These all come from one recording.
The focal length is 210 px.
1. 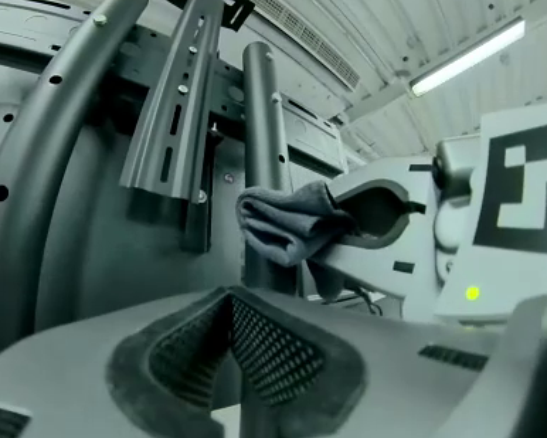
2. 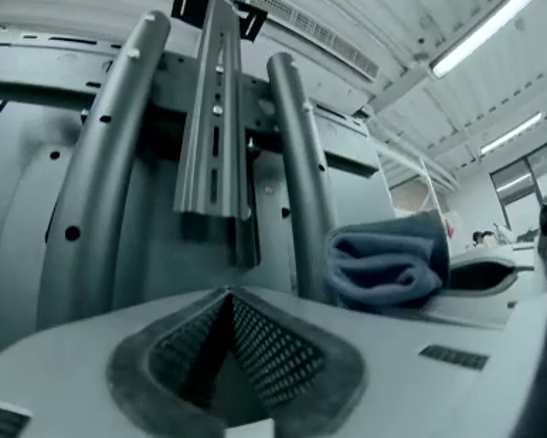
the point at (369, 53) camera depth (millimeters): 1561
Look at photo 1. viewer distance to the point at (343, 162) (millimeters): 427
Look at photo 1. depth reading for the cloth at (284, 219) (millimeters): 138
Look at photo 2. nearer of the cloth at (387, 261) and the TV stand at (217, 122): cloth
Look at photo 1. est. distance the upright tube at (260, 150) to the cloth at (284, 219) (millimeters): 110
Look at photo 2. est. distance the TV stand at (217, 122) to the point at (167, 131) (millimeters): 64
